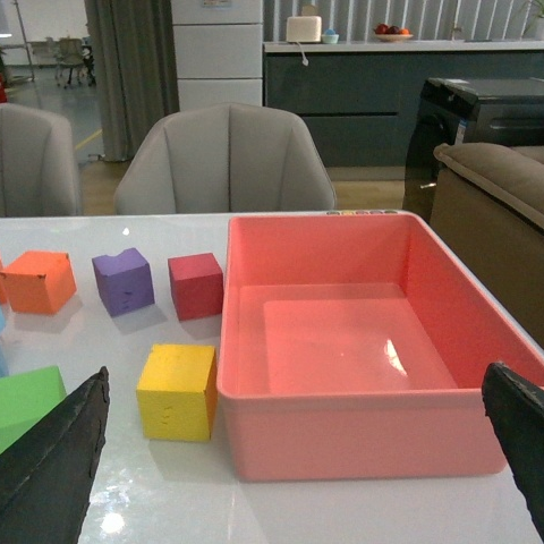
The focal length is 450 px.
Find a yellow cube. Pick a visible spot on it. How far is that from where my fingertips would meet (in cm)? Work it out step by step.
Where the fingertips would meet: at (276, 379), depth ≈ 10.0 cm
Yellow cube: at (176, 388), depth ≈ 37.8 cm
Ahead = object depth - fingertip depth = 37.8 - 10.0 = 27.8 cm
Right of the fingertips ≈ -6.2 cm
Down from the fingertips ≈ 7.0 cm
Total distance = sqrt(ahead^2 + right^2 + down^2) = sqrt(27.8^2 + (-6.2)^2 + 7.0^2) = 29.3 cm
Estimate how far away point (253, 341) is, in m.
0.535
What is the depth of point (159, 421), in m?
0.397
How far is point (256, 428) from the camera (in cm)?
33.2
